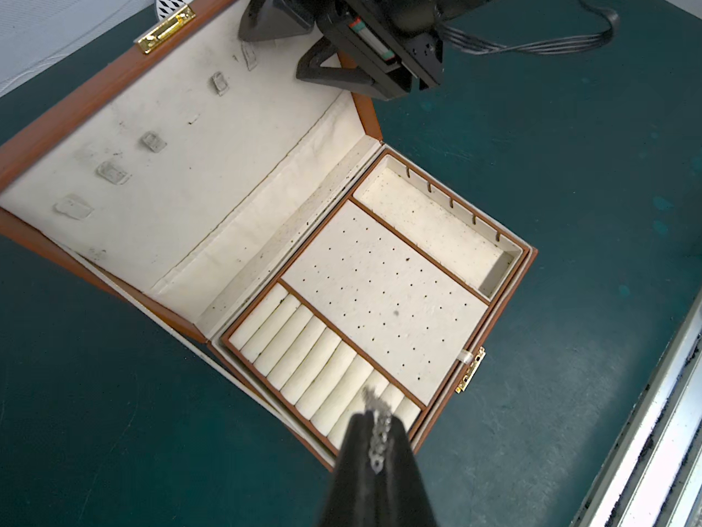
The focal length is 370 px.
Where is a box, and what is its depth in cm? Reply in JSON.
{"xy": [213, 183], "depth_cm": 25.6}
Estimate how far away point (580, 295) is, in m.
0.365
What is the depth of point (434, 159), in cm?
42.1
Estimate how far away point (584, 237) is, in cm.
38.9
